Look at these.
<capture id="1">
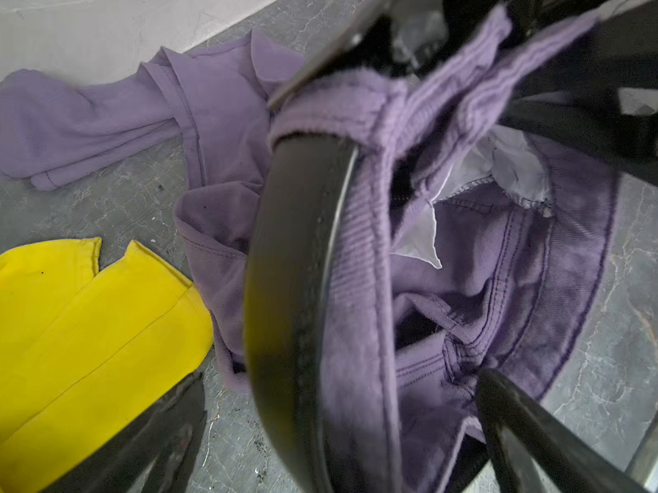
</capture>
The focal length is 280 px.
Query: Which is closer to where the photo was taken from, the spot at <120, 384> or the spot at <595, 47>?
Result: The spot at <595, 47>
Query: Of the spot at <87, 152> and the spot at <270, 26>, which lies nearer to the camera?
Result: The spot at <87, 152>
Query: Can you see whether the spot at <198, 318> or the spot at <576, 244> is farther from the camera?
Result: The spot at <198, 318>
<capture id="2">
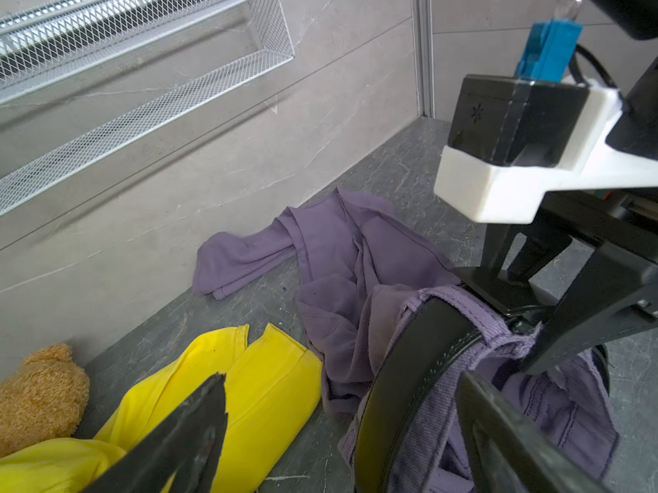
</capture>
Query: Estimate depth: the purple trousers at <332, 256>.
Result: 52.6 cm
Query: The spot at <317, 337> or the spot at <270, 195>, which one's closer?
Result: The spot at <317, 337>
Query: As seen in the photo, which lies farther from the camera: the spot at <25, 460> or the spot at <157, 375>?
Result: The spot at <157, 375>
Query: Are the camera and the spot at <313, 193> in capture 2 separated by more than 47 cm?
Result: Yes
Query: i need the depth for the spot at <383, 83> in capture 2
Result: 68.8 cm
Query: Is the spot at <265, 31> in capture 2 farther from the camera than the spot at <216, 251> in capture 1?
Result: Yes
